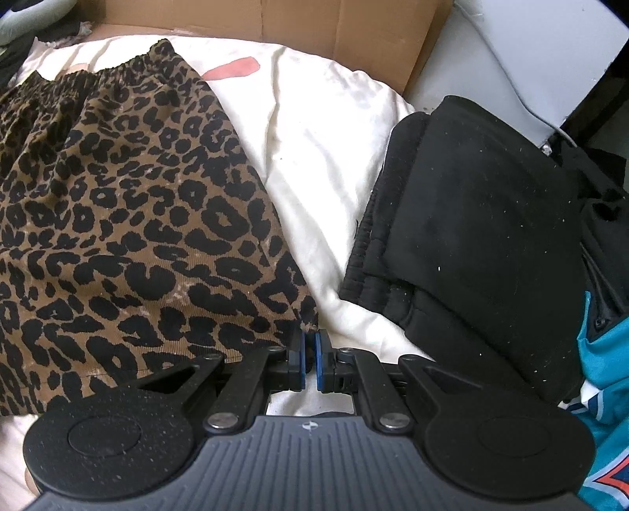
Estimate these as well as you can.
**Please compare the point at (x=88, y=325) and the folded black garment at (x=471, y=220) and say which is nearer to the camera.**
point at (x=88, y=325)

**Depth reading at the point at (x=281, y=371), in centimeters?**
8.7

**Let me check the distance from the point at (x=281, y=371) to the white sheet at (x=314, y=158). [centimeters]**
18.6

**distance from camera to the point at (x=525, y=261), in centimeters?**
18.7

